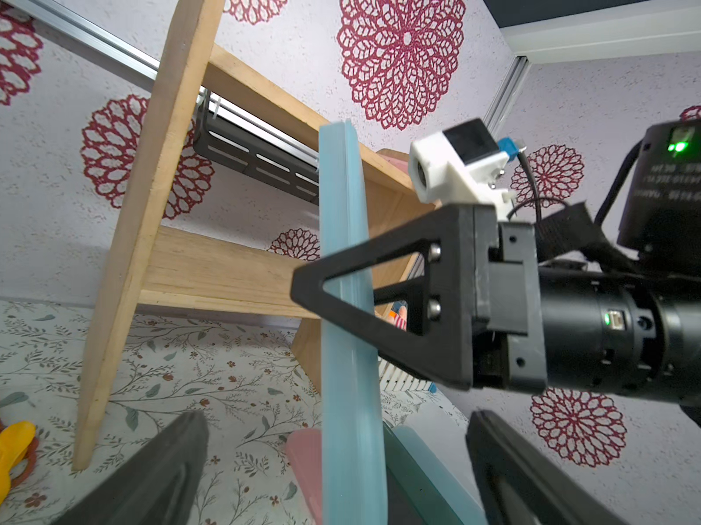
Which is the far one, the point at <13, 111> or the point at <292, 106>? The point at <13, 111>
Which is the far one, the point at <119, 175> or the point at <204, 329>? The point at <204, 329>
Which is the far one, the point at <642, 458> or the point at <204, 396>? The point at <642, 458>
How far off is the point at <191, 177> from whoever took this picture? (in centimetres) 58.2 centimeters
